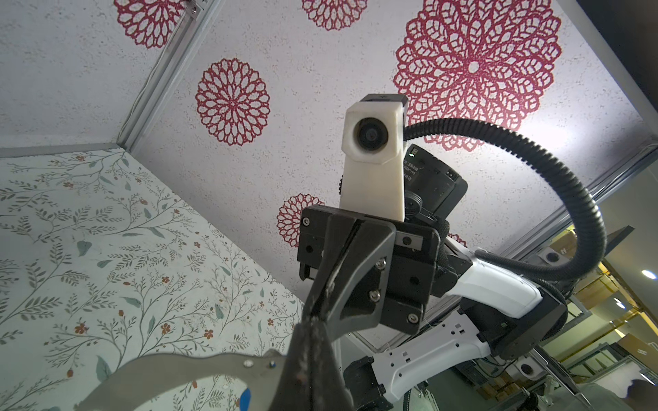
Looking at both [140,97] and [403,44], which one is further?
[140,97]

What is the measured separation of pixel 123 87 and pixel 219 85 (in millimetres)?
221

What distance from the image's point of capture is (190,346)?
390mm

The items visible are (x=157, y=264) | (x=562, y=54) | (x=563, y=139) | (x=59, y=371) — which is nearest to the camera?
(x=59, y=371)

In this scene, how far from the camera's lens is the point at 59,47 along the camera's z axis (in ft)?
1.308

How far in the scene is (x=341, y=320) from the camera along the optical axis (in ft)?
0.407

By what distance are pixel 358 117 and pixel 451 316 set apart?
445mm

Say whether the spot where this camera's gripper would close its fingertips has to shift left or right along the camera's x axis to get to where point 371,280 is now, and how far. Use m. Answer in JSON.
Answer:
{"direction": "right", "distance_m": 0.042}

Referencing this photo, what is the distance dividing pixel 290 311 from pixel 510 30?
0.842 metres

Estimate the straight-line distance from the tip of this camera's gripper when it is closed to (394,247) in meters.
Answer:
0.104

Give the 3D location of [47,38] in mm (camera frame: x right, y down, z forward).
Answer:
(-430, -256, 376)

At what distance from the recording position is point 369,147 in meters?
0.149

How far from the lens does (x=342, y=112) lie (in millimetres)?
617

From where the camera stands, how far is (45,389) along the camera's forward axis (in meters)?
0.251

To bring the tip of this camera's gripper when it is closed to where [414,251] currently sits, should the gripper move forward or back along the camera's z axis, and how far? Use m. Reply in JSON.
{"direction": "forward", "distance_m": 0.073}

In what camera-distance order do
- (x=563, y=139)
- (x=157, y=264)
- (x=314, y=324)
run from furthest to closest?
(x=563, y=139)
(x=157, y=264)
(x=314, y=324)

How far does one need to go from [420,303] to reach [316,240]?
0.284ft

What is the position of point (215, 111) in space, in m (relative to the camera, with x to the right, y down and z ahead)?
(-0.262, -0.242, 0.645)

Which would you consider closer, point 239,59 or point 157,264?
point 157,264

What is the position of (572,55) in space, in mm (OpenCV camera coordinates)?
(618, -322, 539)

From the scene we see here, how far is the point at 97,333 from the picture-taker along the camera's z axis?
1.040ft

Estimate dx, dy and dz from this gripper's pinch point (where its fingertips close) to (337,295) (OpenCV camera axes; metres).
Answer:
(0.014, -0.009, 0.019)

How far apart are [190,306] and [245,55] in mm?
570

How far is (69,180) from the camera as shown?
0.447 m

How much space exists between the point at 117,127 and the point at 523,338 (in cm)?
97.1

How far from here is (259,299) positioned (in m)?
0.581
